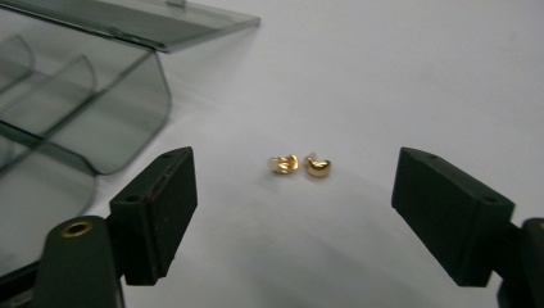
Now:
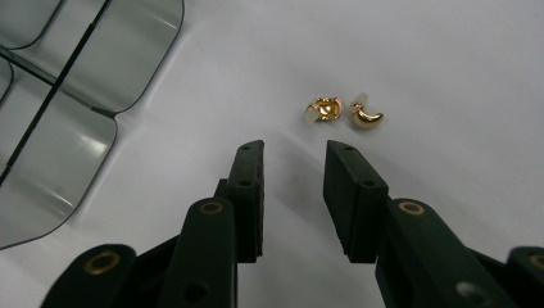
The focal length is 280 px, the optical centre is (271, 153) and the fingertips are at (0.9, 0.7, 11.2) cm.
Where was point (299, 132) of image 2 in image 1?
[264, 185]
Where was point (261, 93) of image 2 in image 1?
[229, 159]
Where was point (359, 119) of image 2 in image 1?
[313, 169]
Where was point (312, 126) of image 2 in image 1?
[275, 179]
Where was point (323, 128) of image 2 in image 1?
[285, 181]
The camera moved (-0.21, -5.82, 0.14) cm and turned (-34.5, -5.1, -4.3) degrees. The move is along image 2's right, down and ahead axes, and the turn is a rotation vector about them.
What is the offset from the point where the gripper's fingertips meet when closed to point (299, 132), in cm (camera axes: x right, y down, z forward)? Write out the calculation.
Same point in image 1: (264, 185)
Lens distortion: small
With the camera's turn undone = (264, 185) rotated by (34.5, 5.1, 4.3) degrees = (295, 5)
Parallax in y = 5 - 132 = -127 px
Pixels from centre = 5 - 153 = -148 px
Depth = (focal length * move down - pixels from centre * move ahead) / parallax = (280 * (-5.82) - (-148) * 0.14) / (-127) = (-1629.6 - (-20.72)) / (-127) = -1608.88 / (-127) = 12.7 cm
Right of the camera = (x - centre x) * depth / focal length = (299 - 271) * 12.7 / 280 = 1.3 cm
Down from the camera = (y - centre y) * depth / focal length = (132 - 153) * 12.7 / 280 = -1.0 cm
Offset = (right, down, depth) - fingertips = (1.3, -1.0, 12.7) - (0.9, 0.7, 11.2) = (0.4, -1.7, 1.5) cm
Between the fingers? no
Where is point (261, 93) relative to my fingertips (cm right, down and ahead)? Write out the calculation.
Same point in image 1: (229, 159)
Lens distortion: small
With the camera's turn undone = (229, 159) rotated by (34.5, 5.1, 4.3) degrees = (256, -33)
Parallax in y = -33 - 93 = -126 px
Pixels from centre = -33 - 153 = -186 px
Depth = (focal length * move down - pixels from centre * move ahead) / parallax = (280 * (-5.82) - (-186) * 0.14) / (-126) = (-1629.6 - (-26.04)) / (-126) = -1603.56 / (-126) = 12.7 cm
Right of the camera = (x - centre x) * depth / focal length = (261 - 271) * 12.7 / 280 = -0.5 cm
Down from the camera = (y - centre y) * depth / focal length = (93 - 153) * 12.7 / 280 = -2.7 cm
Offset = (right, down, depth) - fingertips = (-0.5, -2.7, 12.7) - (0.9, 0.7, 11.2) = (-1.4, -3.4, 1.5) cm
Between the fingers? no
